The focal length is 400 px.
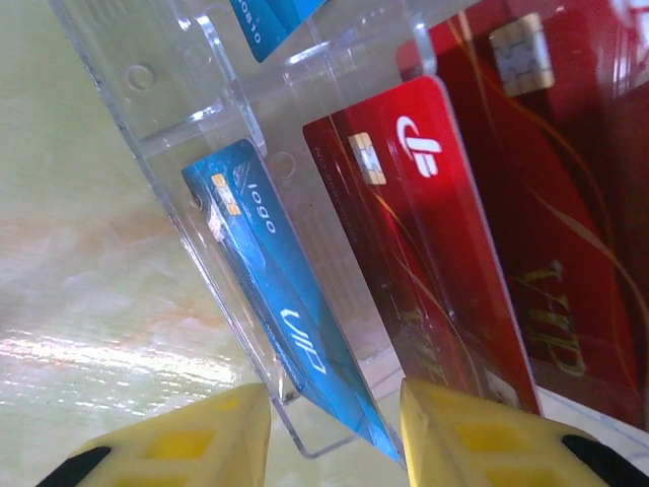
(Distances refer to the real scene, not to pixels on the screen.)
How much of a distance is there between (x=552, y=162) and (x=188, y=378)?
0.408 feet

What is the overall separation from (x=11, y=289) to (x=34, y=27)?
73 millimetres

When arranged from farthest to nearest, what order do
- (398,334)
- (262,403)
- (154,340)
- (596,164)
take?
(154,340) > (398,334) > (262,403) > (596,164)

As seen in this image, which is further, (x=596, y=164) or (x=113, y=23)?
(x=113, y=23)

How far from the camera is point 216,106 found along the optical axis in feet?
0.388

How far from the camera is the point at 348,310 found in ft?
0.466

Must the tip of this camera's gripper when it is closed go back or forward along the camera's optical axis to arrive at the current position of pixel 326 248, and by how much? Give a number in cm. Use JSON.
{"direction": "forward", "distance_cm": 4.2}

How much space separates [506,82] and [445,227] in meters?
0.028

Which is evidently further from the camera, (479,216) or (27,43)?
(27,43)

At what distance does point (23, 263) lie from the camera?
0.115m

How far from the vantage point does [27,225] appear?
0.113 metres

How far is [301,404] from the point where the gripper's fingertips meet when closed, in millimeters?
60

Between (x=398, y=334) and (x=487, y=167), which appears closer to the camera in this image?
(x=487, y=167)

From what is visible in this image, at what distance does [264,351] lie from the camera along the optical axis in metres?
0.138

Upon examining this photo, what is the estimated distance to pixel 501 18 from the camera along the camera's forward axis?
0.218ft

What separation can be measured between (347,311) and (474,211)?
0.279 feet

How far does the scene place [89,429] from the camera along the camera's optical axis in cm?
13.0

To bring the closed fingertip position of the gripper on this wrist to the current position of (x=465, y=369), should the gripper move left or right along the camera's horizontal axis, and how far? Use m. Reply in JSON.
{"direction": "right", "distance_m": 0.028}

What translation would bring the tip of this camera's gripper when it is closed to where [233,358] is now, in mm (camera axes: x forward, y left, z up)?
(44, 34, -3)

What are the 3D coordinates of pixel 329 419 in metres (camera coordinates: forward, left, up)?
(0.151, -0.001, -0.067)

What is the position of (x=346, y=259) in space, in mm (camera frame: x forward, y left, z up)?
(138, -7, -5)

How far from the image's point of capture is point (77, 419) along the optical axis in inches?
5.05

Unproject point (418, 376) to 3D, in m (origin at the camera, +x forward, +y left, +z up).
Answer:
(0.106, -0.025, -0.036)

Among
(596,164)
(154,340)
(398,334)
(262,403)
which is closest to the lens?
(596,164)

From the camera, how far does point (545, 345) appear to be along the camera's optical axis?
85 mm

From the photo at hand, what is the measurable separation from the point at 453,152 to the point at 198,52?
3.47 inches

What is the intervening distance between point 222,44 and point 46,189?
6.6cm
